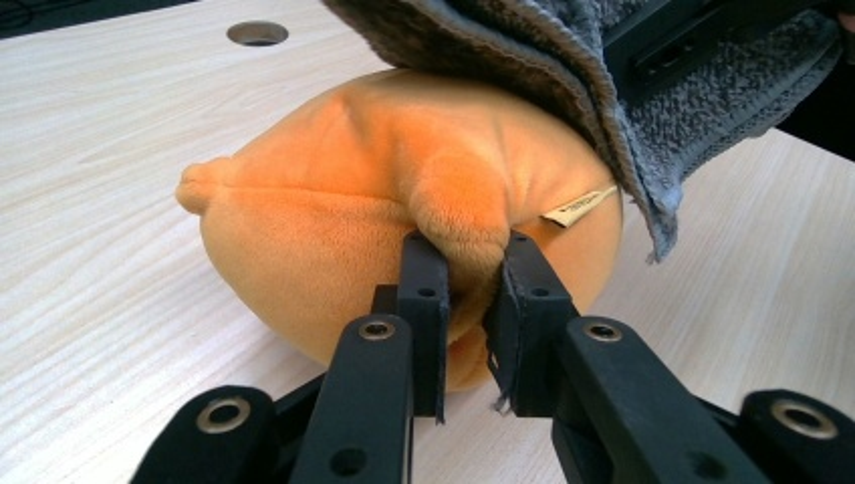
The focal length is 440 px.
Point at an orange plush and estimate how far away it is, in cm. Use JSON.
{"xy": [414, 150], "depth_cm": 11.3}
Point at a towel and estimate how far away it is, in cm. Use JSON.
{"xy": [521, 45], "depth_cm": 11.5}
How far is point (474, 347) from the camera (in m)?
0.105
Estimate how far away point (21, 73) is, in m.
0.296
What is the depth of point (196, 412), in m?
0.057
